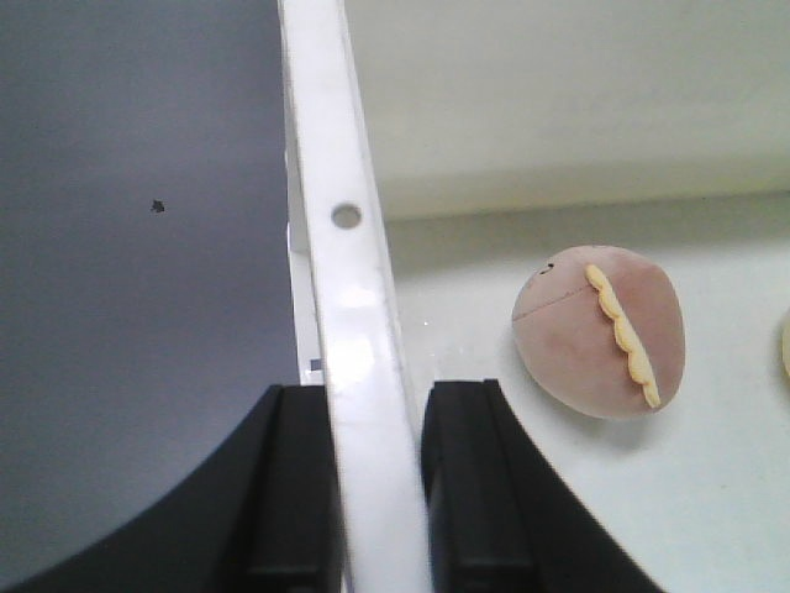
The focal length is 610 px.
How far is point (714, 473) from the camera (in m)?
0.327
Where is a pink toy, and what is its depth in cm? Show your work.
Pixel: (598, 328)
Opposite edges: (599, 246), (599, 418)
Span in the image = 418 - 246 = 172 px
Physical span ~ 8.2 cm
Depth = focal length * physical span / span in the image = 610 * 8.2 / 172 = 29.1 cm
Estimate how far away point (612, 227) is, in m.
0.394
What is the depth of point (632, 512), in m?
0.313
